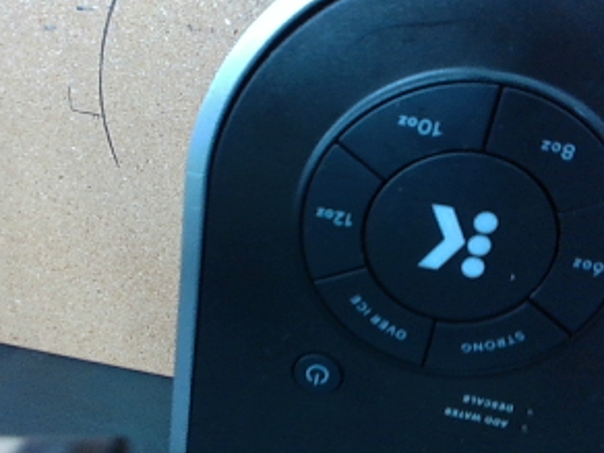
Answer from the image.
Give a pixel on a power button, and its distance along the optical axis in m. Answer in JSON.
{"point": [319, 369], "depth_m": 0.15}
